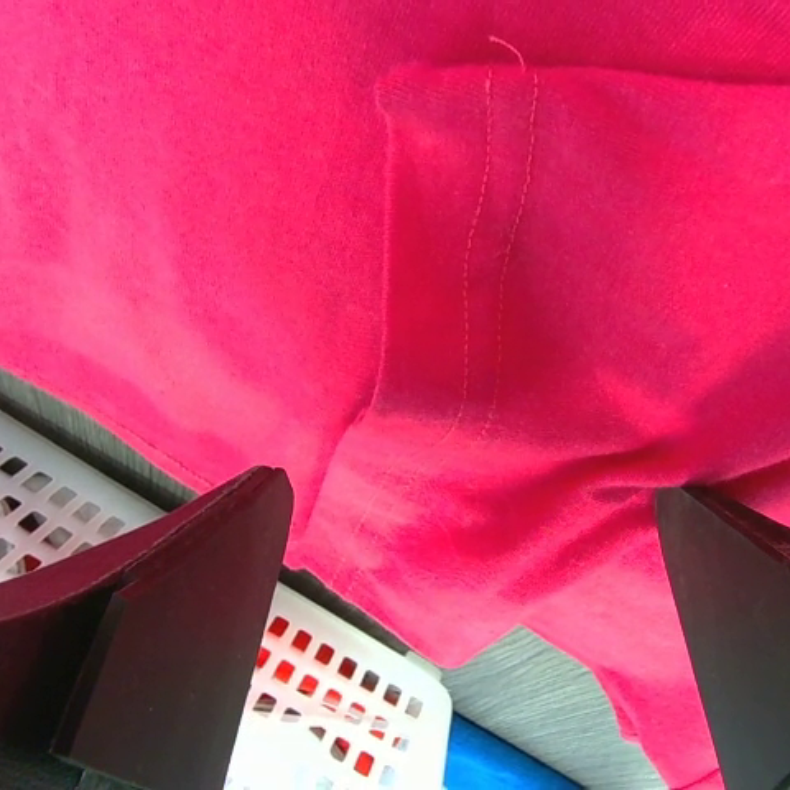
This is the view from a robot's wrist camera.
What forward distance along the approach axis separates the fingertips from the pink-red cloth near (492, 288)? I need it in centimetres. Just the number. 1.1
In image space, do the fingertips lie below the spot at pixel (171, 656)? no
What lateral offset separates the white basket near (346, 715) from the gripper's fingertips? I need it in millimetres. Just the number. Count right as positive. -50
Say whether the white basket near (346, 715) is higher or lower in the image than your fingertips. lower
